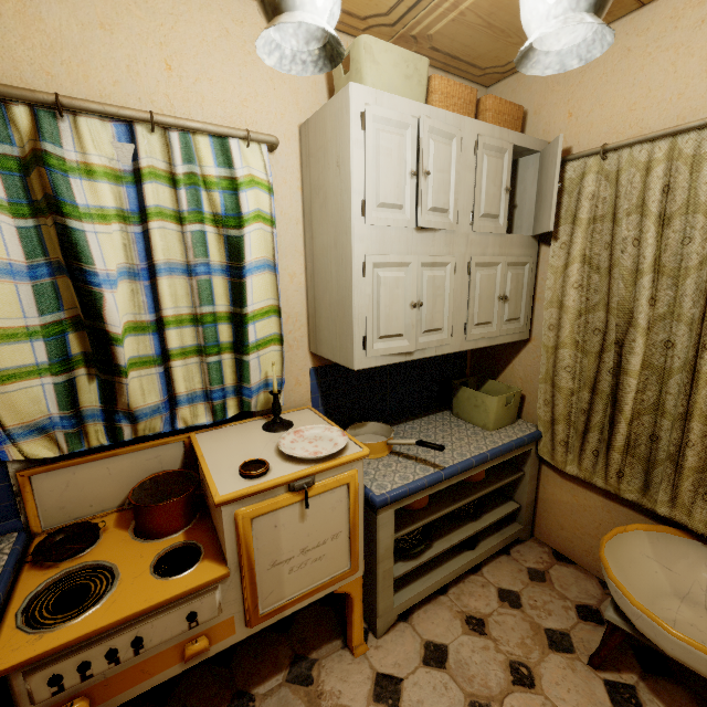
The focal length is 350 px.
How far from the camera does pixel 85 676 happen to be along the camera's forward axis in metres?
1.05

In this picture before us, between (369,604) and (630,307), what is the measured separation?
191cm

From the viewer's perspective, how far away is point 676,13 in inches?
59.2

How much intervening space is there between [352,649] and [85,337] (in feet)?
6.01

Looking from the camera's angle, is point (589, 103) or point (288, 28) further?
point (589, 103)

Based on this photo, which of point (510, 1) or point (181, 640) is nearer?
point (181, 640)

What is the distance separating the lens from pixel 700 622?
1450 mm

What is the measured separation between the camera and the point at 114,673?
3.65ft

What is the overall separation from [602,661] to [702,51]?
2.64 metres

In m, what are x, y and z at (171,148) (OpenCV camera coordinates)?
(-0.72, -0.81, 1.40)

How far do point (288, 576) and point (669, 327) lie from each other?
1959 millimetres

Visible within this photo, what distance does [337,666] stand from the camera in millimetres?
1640

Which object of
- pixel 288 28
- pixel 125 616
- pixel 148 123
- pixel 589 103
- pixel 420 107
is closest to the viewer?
pixel 288 28

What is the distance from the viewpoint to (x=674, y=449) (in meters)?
1.62

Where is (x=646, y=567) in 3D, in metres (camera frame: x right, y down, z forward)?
(1.36, 0.99, 1.64)

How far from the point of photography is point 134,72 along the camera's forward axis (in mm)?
1353

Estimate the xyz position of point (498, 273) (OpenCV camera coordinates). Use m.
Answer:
(0.80, -0.44, 1.94)

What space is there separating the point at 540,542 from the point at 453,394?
3.74ft

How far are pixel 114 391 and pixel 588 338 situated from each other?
2298 mm

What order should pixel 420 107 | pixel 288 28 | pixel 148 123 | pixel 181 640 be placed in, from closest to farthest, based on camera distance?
pixel 288 28
pixel 181 640
pixel 148 123
pixel 420 107

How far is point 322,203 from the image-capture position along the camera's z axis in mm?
1622

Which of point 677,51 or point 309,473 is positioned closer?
point 309,473

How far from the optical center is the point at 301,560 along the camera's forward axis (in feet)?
4.60
